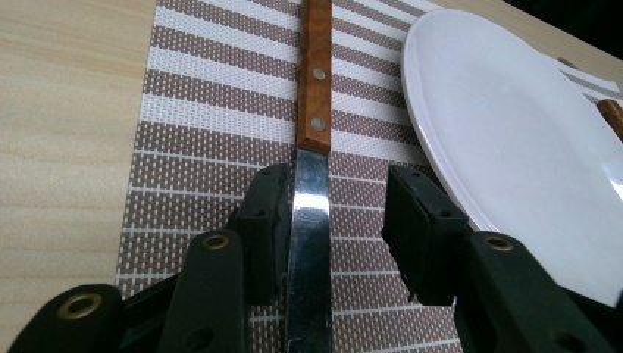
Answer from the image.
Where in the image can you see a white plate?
column 515, row 138
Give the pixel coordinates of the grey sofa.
I can't spot any grey sofa.
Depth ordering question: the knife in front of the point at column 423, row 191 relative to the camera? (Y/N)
N
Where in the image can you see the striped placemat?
column 204, row 111
